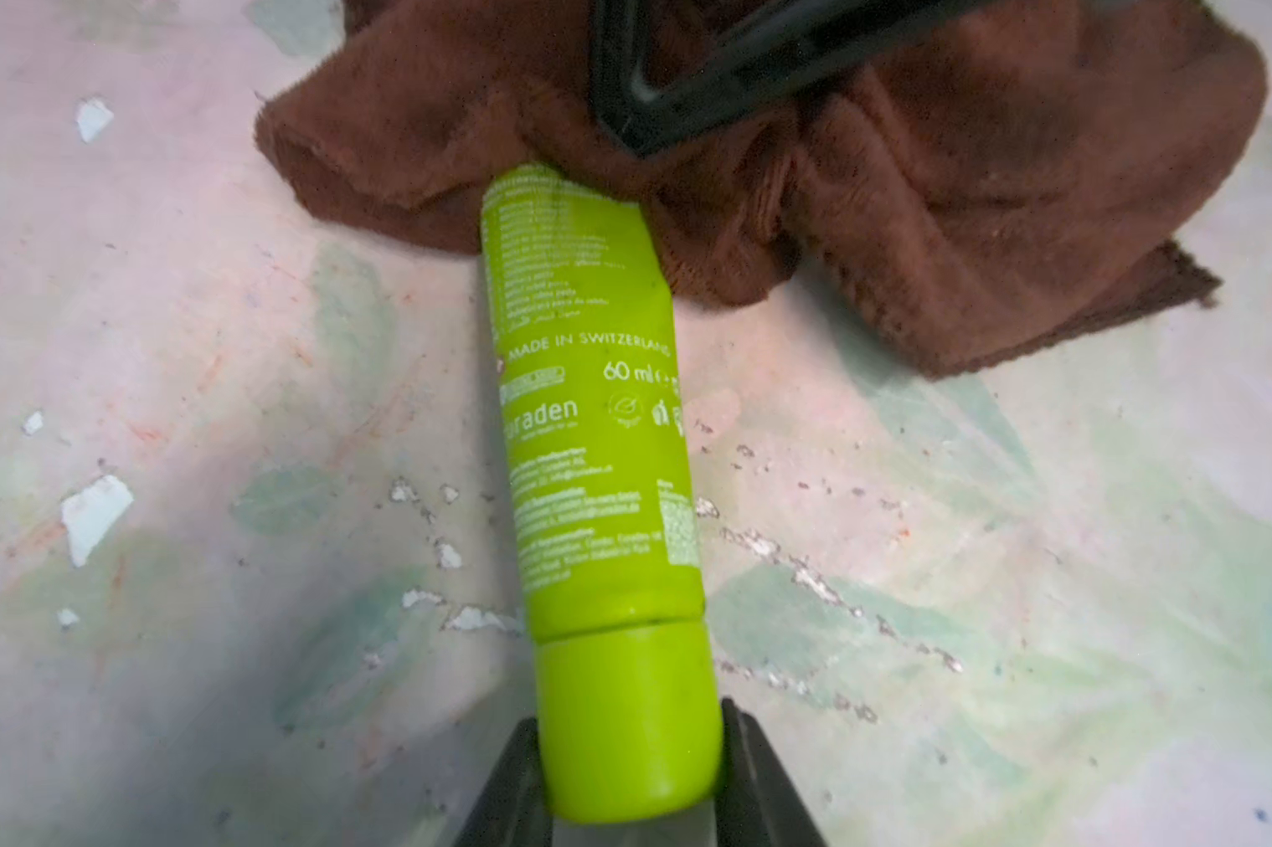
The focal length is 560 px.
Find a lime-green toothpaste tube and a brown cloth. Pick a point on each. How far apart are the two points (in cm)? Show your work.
Lime-green toothpaste tube: pixel (579, 300), depth ~ 9.6 cm
Brown cloth: pixel (993, 171), depth ~ 11.4 cm
Gap across the image ~ 8.6 cm
Depth gap = 11.4 - 9.6 = 1.8 cm
Total distance = sqrt(gap across the image**2 + depth gap**2) = sqrt(8.6**2 + 1.8**2) = 8.8 cm
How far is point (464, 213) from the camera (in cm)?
11.6
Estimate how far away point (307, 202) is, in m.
0.125
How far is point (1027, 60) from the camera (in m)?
0.115
